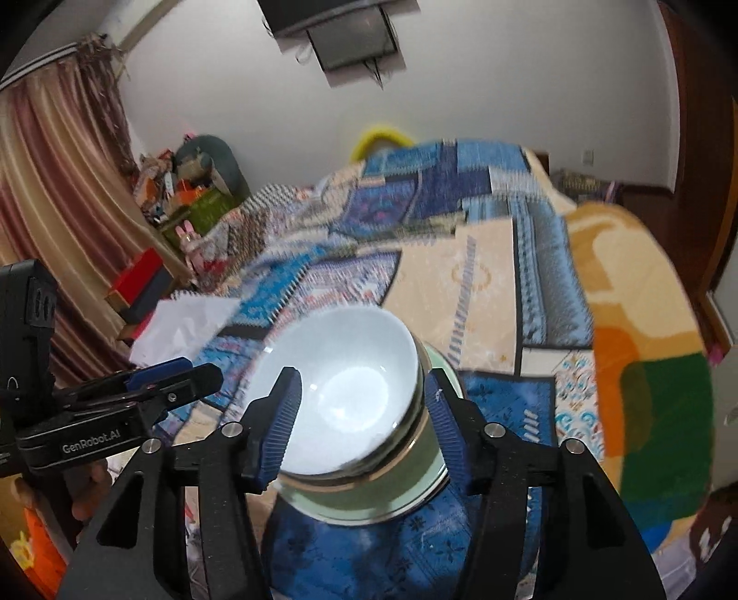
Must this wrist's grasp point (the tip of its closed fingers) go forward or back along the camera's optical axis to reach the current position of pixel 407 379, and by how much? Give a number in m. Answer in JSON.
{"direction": "forward", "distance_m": 0.055}

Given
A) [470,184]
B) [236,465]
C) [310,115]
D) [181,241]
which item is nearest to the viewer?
[236,465]

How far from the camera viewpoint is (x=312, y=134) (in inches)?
55.23

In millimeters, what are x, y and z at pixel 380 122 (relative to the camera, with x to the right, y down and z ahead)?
(106, -992, 1305)

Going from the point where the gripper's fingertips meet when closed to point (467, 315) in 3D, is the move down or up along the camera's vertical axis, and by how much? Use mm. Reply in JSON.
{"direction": "up", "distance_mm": 27}

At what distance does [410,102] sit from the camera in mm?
1194

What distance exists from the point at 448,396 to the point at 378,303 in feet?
0.88

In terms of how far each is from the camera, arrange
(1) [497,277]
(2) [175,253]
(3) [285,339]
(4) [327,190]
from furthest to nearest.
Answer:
1. (2) [175,253]
2. (4) [327,190]
3. (1) [497,277]
4. (3) [285,339]

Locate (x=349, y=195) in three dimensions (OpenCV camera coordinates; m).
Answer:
(-0.032, -0.324, 0.789)

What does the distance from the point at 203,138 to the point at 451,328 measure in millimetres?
1871

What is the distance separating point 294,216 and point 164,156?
1434mm

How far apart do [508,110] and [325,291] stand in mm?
1476

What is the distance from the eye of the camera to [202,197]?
1391 mm

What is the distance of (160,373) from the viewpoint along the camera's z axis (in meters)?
0.17

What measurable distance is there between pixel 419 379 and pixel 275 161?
69.29 inches

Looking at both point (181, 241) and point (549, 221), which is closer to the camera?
point (549, 221)

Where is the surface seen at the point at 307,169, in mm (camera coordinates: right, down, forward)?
(-322, -833, 1566)

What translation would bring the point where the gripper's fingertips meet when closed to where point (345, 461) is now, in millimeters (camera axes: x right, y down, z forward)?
(-10, 53, 19)

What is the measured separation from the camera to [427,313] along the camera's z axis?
0.32 meters

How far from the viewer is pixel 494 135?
1.23 metres

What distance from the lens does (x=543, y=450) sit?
6.6 cm

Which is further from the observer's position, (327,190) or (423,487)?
(327,190)

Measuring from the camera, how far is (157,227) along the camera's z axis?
1422 millimetres

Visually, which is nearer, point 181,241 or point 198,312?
point 198,312

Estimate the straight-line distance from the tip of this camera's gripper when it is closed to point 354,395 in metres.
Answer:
0.11

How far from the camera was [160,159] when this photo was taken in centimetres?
145.1

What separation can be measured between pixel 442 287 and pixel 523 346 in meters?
0.13
